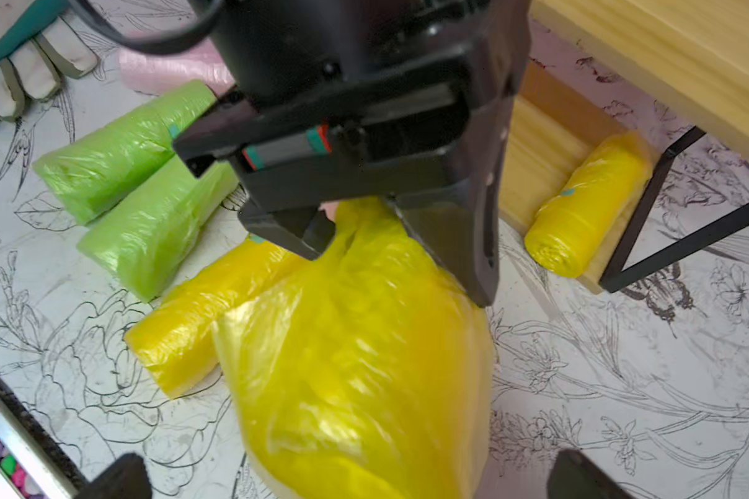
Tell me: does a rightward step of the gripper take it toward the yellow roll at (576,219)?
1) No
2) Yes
2
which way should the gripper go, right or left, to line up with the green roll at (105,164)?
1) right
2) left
2
